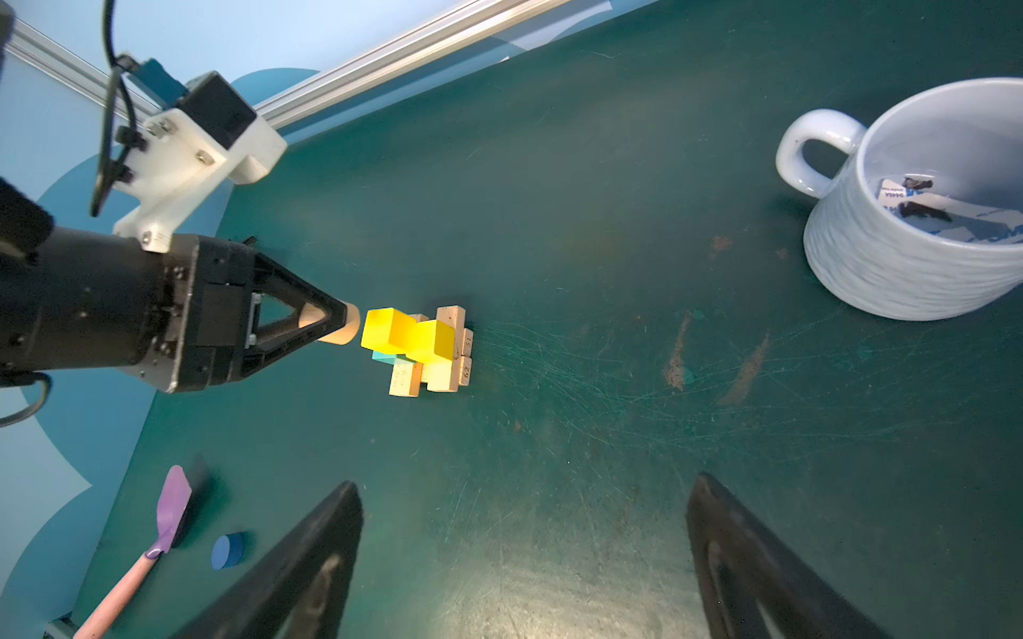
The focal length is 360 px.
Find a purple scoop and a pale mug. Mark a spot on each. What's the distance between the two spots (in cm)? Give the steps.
Purple scoop: pixel (171, 509), depth ≈ 45.0 cm
Pale mug: pixel (896, 278), depth ≈ 19.8 cm
Gap across the image ≈ 69.1 cm
Depth gap = 45.0 − 19.8 = 25.2 cm
Distance = √(gap across the image² + depth gap²) = √(69.1² + 25.2²) = 73.6 cm
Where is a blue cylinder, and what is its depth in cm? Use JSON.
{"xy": [227, 549], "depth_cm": 39.1}
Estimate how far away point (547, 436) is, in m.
0.300
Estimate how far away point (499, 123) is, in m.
0.452
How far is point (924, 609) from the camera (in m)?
0.188
